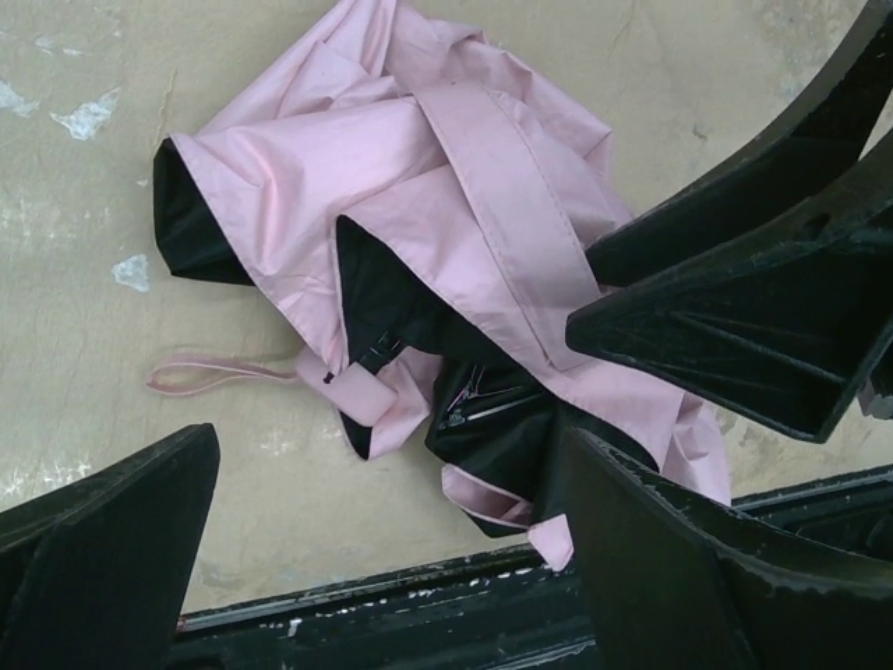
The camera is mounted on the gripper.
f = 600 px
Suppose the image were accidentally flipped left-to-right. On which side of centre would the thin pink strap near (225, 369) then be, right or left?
right
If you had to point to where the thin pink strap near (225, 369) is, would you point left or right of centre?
left
